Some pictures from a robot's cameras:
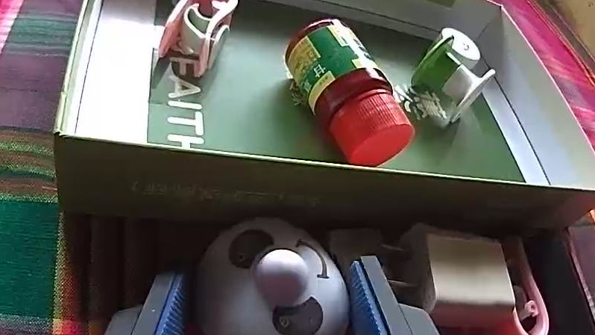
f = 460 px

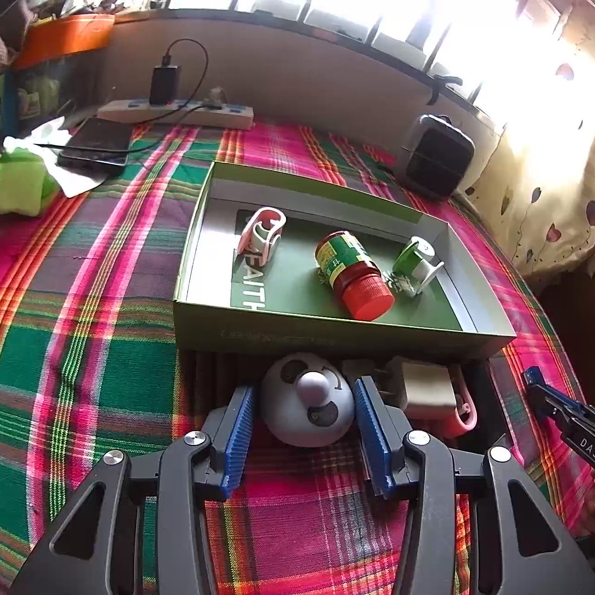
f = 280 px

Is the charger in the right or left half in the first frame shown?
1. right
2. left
1
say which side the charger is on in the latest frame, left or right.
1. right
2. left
1
